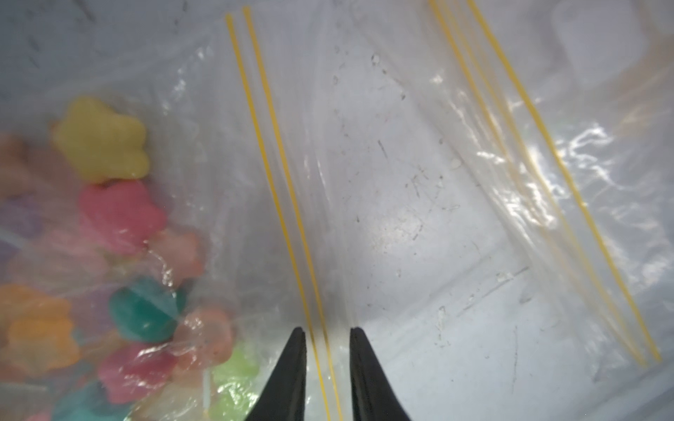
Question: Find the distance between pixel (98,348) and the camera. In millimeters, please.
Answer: 86

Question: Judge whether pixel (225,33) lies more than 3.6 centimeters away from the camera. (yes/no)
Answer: Yes

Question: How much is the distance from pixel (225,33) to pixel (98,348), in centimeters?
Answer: 11.2

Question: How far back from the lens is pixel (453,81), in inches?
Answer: 3.1

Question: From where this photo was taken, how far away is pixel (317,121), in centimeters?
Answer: 8.0

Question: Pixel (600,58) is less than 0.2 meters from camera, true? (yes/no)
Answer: Yes

